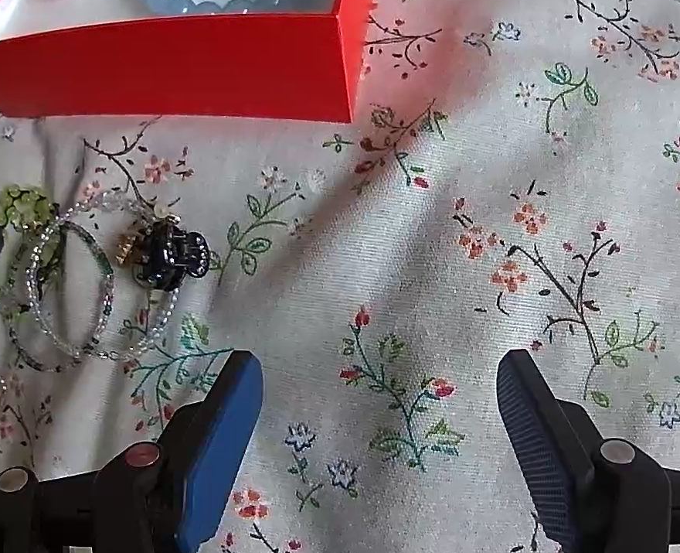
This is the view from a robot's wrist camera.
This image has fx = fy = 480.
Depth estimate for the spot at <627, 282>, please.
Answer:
5.4 inches
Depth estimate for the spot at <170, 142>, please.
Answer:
6.6 inches
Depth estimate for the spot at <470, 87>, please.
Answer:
5.9 inches
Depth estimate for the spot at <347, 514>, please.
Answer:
5.4 inches
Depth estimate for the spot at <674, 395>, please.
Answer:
5.0 inches
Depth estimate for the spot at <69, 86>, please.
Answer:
6.1 inches
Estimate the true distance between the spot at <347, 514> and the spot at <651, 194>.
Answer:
5.9 inches
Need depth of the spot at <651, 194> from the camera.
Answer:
5.5 inches
